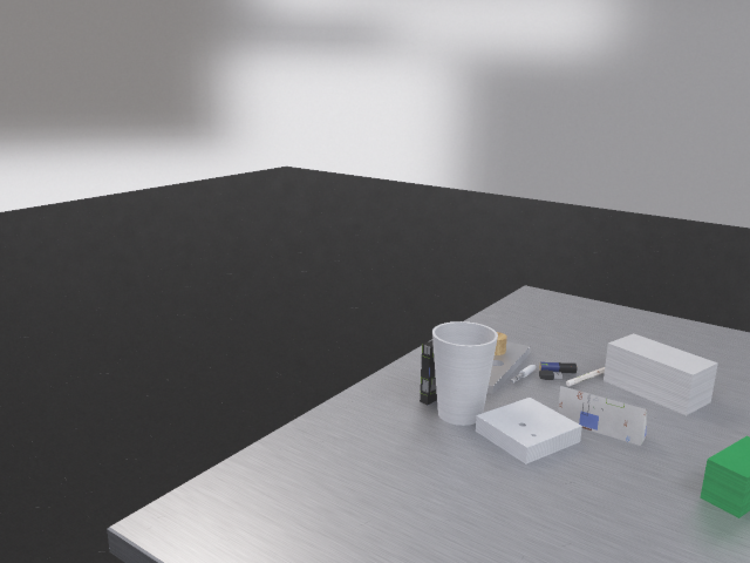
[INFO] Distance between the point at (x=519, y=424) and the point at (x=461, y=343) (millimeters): 125
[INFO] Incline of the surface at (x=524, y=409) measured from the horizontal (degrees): 0
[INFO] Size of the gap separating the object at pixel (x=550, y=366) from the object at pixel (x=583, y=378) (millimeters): 13
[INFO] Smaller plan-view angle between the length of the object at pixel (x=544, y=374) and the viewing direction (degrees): 87
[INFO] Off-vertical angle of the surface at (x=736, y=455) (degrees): 90
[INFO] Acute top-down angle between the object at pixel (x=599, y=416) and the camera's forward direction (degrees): 56
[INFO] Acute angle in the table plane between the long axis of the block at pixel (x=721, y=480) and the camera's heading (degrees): 54
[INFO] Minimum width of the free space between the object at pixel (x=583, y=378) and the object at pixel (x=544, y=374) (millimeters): 12
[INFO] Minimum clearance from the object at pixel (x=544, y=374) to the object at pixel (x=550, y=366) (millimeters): 6
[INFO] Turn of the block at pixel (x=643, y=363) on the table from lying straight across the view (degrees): 53
